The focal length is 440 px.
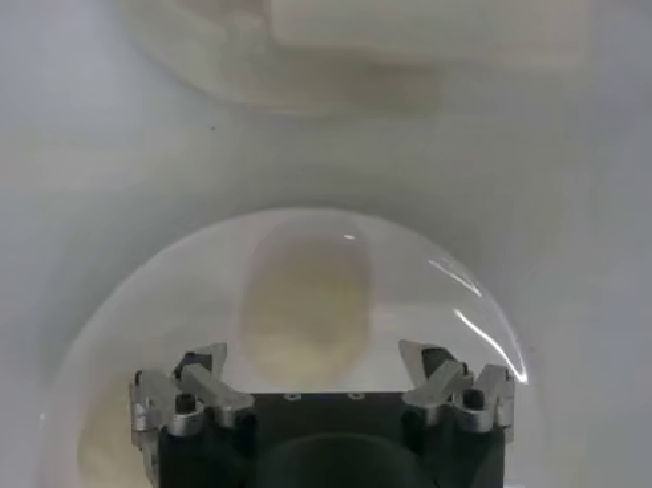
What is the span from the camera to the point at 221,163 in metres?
0.256

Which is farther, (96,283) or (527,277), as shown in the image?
(527,277)

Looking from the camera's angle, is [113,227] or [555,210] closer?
[113,227]

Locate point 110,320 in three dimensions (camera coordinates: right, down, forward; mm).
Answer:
(-122, 43, 238)

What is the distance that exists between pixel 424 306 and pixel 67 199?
222mm

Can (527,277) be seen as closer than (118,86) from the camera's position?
No

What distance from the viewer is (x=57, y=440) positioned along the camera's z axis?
23.3 cm

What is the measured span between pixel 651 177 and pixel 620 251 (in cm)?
5.6

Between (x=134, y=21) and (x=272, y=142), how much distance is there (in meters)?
0.107

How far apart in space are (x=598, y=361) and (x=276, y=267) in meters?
0.224

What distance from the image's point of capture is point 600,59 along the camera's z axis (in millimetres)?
304

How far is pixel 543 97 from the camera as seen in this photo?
29.5 centimetres

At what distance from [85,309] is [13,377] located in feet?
0.179

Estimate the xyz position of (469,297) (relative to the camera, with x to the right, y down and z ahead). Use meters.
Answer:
(0.089, 0.034, 0.279)

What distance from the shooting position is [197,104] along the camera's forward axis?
25.3cm

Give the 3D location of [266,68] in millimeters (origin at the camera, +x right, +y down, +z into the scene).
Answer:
(-36, -106, 259)

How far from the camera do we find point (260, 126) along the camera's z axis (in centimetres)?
25.9

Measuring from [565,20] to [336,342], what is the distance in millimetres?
261

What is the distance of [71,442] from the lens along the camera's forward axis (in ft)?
0.766

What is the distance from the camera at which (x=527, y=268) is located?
29.1 cm

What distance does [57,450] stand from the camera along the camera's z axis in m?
0.232
